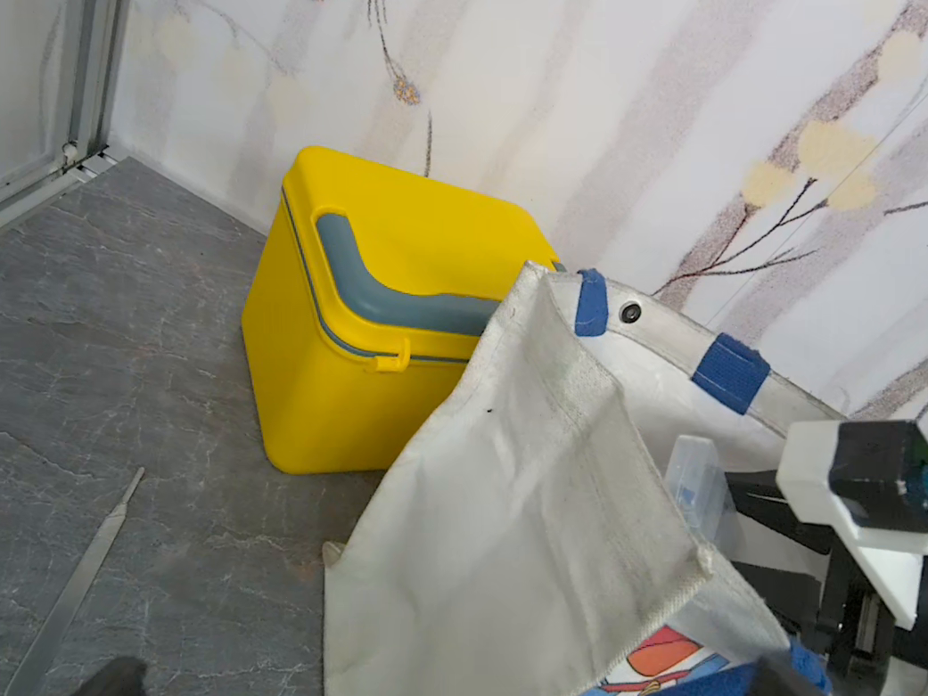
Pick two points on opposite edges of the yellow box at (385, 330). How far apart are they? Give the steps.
Real size ≈ 19.9 cm
Endpoints: (343, 469), (432, 180)
Size in the image = √((432 − 343)² + (469 − 180)²) = 302 px
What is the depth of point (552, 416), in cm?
24.4
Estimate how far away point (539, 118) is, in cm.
49.9
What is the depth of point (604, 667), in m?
0.192
